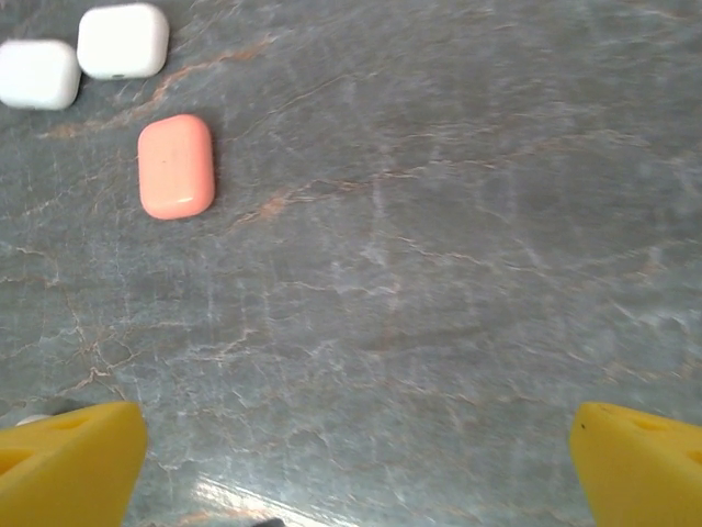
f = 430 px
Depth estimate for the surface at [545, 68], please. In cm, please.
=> 22.0
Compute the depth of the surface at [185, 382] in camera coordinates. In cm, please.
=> 24.7
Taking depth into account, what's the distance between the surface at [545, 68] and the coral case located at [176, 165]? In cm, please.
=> 20.6
